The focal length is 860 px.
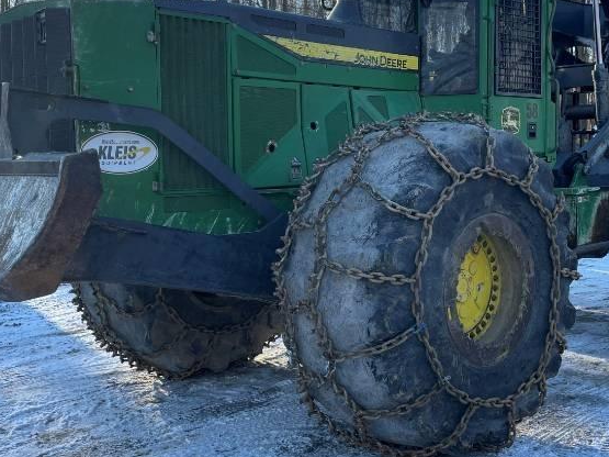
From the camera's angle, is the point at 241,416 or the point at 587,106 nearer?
the point at 241,416

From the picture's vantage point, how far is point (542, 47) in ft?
17.4

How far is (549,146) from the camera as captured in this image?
553 centimetres

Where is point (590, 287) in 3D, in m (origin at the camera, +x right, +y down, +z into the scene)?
(2.73, 0.56, 8.07)

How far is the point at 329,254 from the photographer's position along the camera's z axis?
3.29m

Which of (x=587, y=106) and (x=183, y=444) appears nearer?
(x=183, y=444)

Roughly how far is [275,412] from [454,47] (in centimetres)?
225

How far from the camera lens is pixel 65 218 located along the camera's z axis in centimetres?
305

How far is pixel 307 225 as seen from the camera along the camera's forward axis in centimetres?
341

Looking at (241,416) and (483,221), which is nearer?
(483,221)

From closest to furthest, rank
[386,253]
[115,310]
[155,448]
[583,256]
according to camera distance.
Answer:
1. [386,253]
2. [155,448]
3. [115,310]
4. [583,256]

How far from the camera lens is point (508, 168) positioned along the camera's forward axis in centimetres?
365

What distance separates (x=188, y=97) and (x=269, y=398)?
1647 millimetres

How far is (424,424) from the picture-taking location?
3.31 m

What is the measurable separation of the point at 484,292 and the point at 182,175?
4.81 ft

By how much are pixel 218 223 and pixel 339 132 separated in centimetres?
85

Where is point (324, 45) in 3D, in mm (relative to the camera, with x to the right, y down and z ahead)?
(102, -936, 4383)

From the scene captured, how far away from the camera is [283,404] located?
14.5 ft

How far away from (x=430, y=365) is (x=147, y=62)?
1794mm

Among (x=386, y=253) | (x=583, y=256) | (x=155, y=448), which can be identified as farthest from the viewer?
(x=583, y=256)

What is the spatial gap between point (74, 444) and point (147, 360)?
2.96ft

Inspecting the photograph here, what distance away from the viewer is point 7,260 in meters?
3.14

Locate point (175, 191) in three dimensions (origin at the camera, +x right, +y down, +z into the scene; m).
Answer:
(-0.59, -0.17, 3.95)
